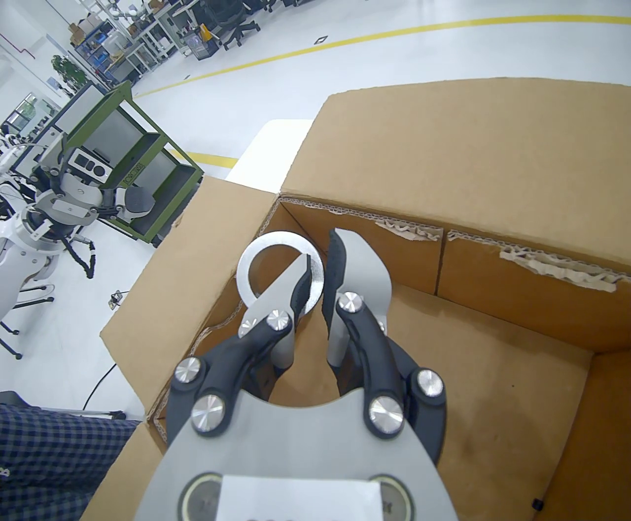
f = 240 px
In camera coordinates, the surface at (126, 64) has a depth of 434 centimeters.
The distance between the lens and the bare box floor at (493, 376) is 22 centimeters.
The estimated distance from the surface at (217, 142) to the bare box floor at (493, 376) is 245 centimeters.
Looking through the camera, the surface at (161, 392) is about 19 centimeters away.
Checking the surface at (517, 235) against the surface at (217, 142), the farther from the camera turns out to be the surface at (217, 142).
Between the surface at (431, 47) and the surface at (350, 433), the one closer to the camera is the surface at (350, 433).
